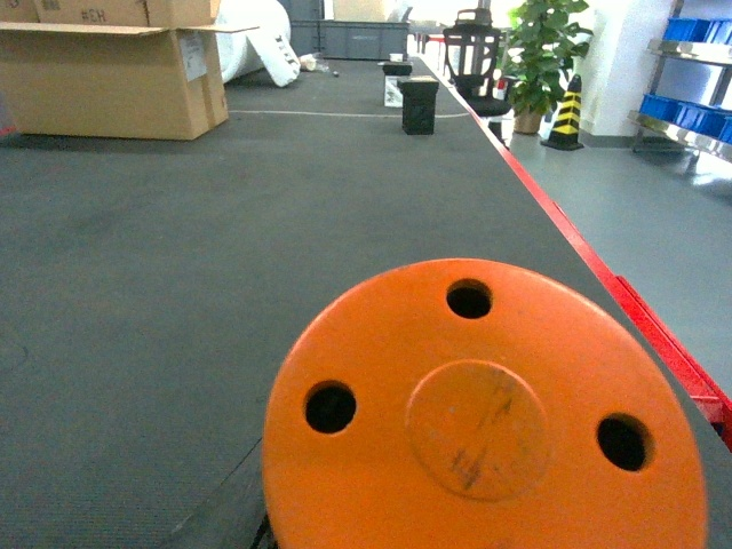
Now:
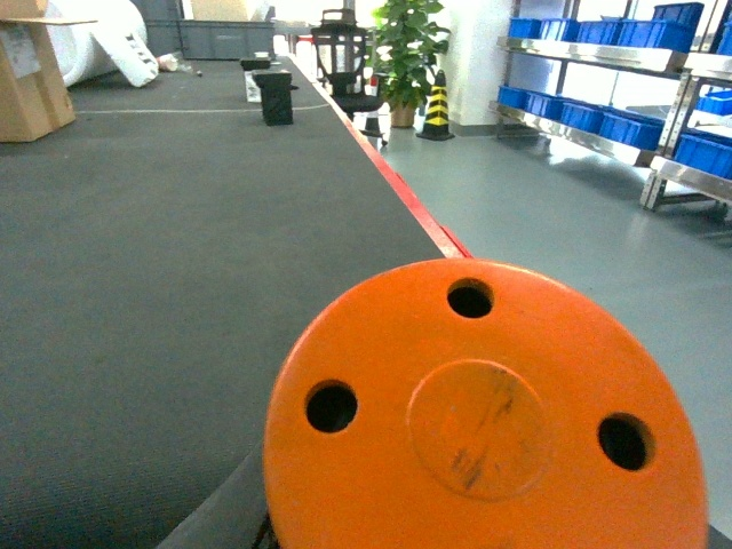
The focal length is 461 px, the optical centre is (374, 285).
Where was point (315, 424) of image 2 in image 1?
on the gripper
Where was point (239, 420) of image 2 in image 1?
hidden
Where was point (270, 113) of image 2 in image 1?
[412, 122]
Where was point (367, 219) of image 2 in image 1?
[523, 253]
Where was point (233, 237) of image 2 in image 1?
[382, 261]
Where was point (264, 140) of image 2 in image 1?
[405, 149]
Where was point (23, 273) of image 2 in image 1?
[186, 280]
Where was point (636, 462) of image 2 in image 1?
on the gripper
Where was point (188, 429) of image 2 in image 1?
hidden
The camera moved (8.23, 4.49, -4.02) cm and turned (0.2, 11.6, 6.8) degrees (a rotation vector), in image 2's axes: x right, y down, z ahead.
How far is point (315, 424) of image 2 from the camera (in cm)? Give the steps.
Same point in image 1: it moves with the camera, so can't triangulate
Depth by eye ≈ 7.8 cm
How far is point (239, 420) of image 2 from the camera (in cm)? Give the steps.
Same point in image 1: hidden, so can't triangulate
Depth by eye ≈ 37.4 cm
